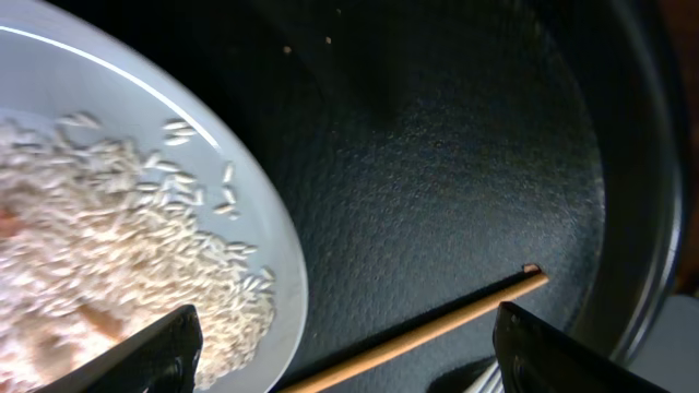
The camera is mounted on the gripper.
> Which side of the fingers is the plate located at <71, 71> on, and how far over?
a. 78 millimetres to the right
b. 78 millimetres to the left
b
